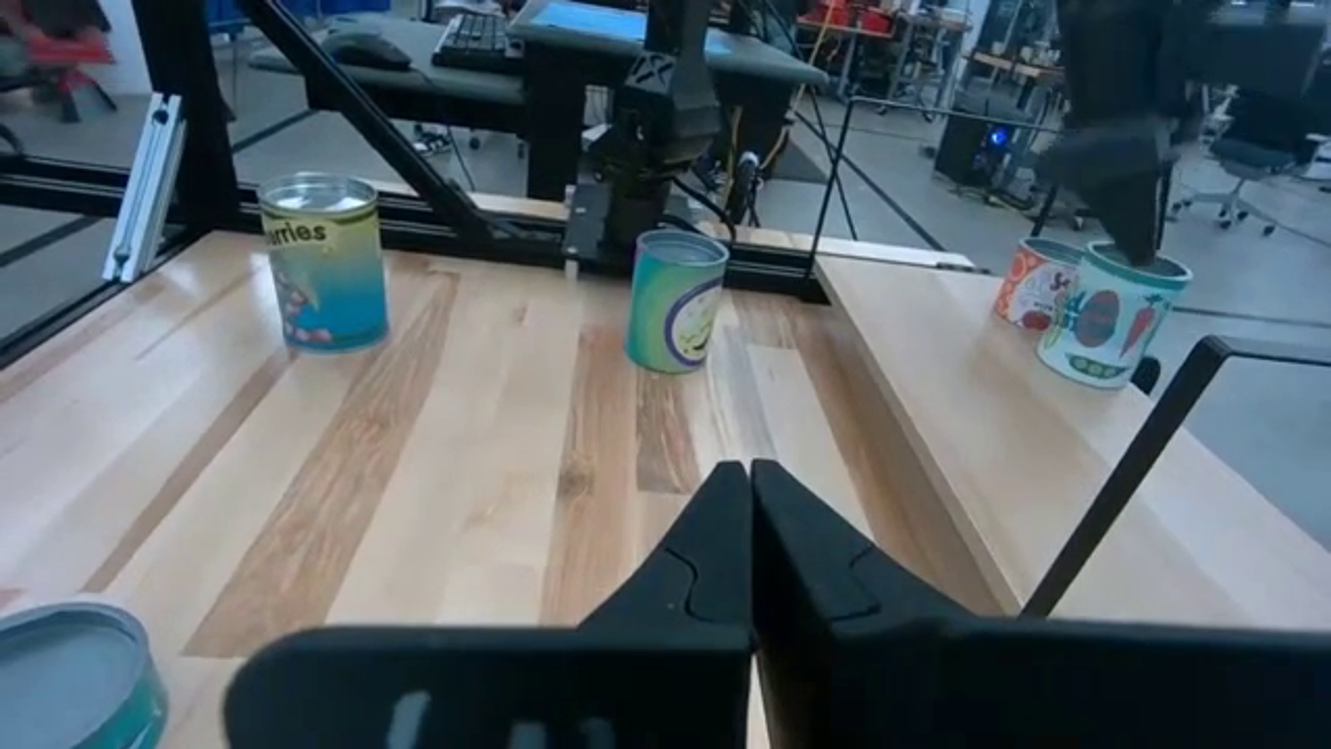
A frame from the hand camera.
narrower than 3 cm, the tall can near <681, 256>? no
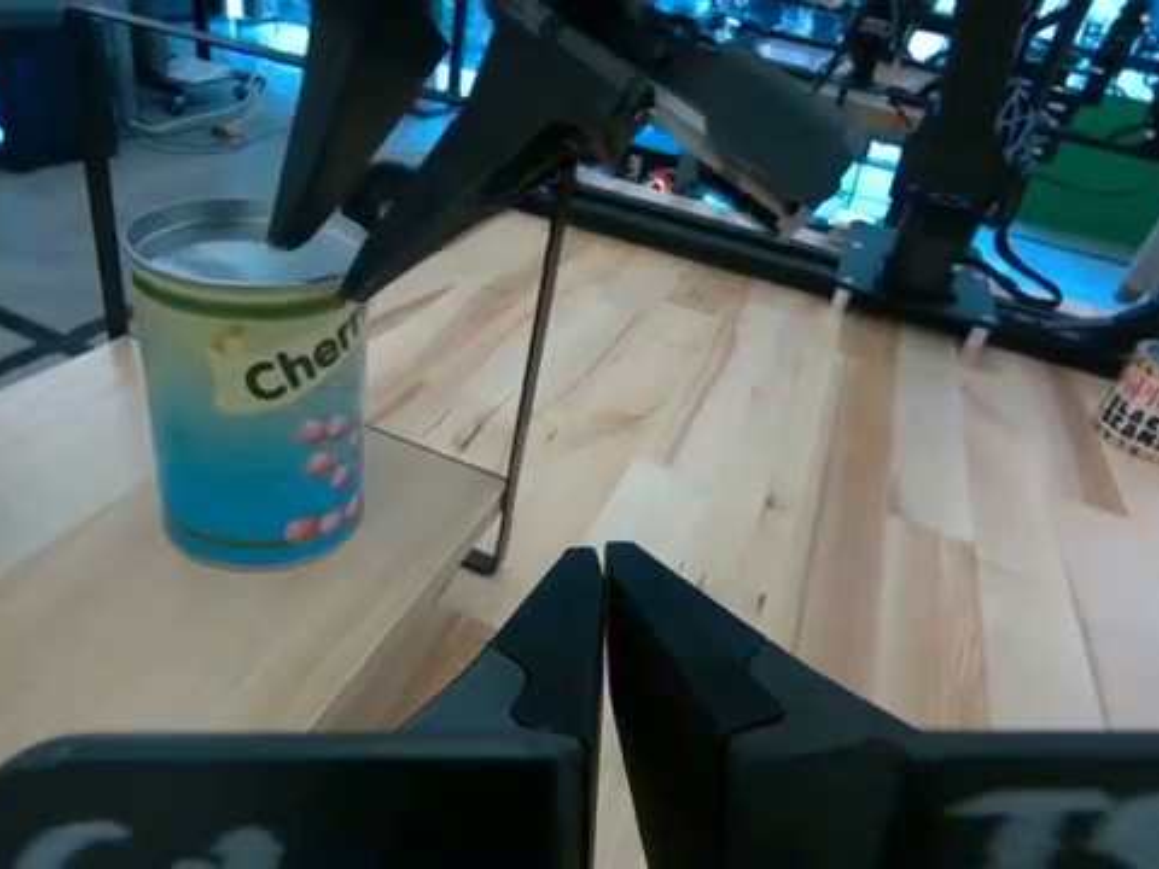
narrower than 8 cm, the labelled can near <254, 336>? yes
